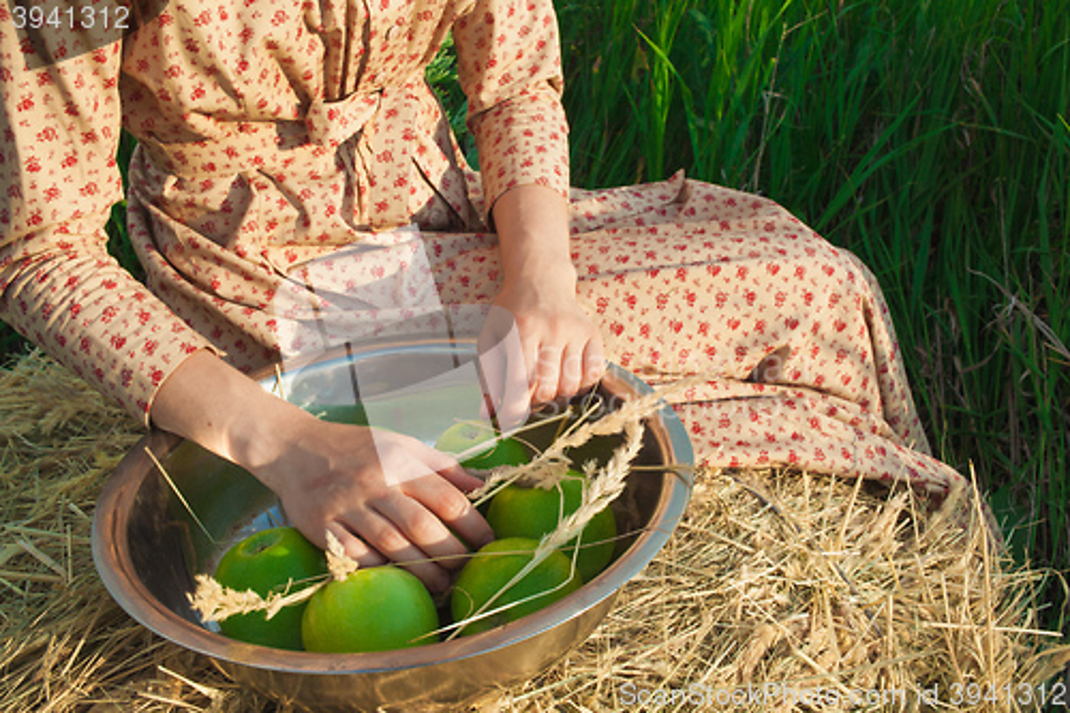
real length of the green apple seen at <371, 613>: 7.6 centimeters
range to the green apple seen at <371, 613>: 77.2 centimeters
